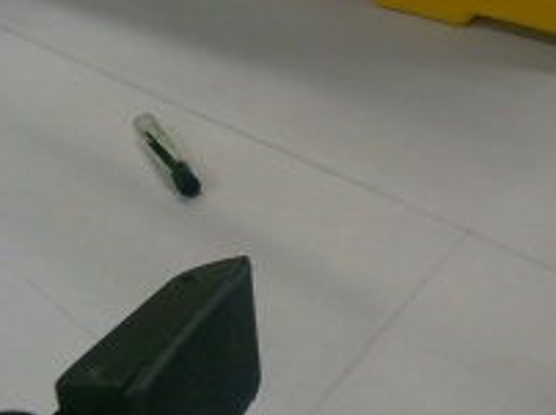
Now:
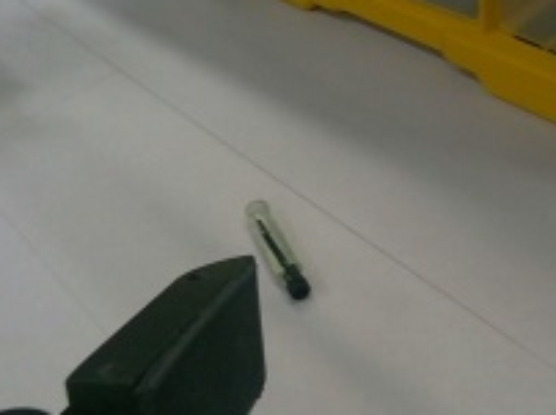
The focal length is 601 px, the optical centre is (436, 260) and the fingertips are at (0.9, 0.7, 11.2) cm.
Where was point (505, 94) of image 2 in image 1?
[391, 2]
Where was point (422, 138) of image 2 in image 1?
[312, 50]
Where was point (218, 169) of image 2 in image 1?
[108, 98]
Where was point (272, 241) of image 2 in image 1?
[160, 147]
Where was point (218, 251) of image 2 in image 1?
[108, 167]
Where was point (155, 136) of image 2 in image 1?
[43, 79]
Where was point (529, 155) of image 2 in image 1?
[418, 52]
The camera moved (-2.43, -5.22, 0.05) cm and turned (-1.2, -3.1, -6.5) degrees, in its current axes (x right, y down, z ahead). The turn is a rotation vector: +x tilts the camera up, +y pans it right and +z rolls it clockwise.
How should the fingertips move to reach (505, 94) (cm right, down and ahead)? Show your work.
Same point in image 1: (391, 2)
Lens distortion: small
Without the rotation = (391, 2) rotated by (1.2, 3.1, 6.5) degrees = (454, -14)
Parallax in y = -14 - 94 = -108 px
Pixels from centre = -14 - 260 = -274 px
Depth = (focal length * move down - pixels from centre * move ahead) / parallax = (601 * (-5.22) - (-274) * 0.05) / (-108) = (-3137.22 - (-13.7)) / (-108) = -3123.52 / (-108) = 28.9 cm
Right of the camera = (x - centre x) * depth / focal length = (505 - 436) * 28.9 / 601 = 3.3 cm
Down from the camera = (y - centre y) * depth / focal length = (94 - 260) * 28.9 / 601 = -8.0 cm
From the fingertips = (right, down, depth) - fingertips = (3.3, -8.0, 28.9) - (0.9, 0.7, 11.2) = (2.4, -8.7, 17.7) cm
If I closed now, would that point be between the fingertips? no
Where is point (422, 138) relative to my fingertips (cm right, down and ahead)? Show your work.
Same point in image 1: (312, 50)
Lens distortion: small
Without the rotation = (312, 50) rotated by (1.2, 3.1, 6.5) degrees = (370, 27)
Parallax in y = 27 - 138 = -111 px
Pixels from centre = 27 - 260 = -233 px
Depth = (focal length * move down - pixels from centre * move ahead) / parallax = (601 * (-5.22) - (-233) * 0.05) / (-111) = (-3137.22 - (-11.65)) / (-111) = -3125.57 / (-111) = 28.2 cm
Right of the camera = (x - centre x) * depth / focal length = (422 - 436) * 28.2 / 601 = -0.7 cm
Down from the camera = (y - centre y) * depth / focal length = (138 - 260) * 28.2 / 601 = -5.7 cm
From the fingertips = (right, down, depth) - fingertips = (-0.7, -5.7, 28.2) - (0.9, 0.7, 11.2) = (-1.6, -6.4, 17.0) cm
If I closed now, would that point be between the fingertips? no
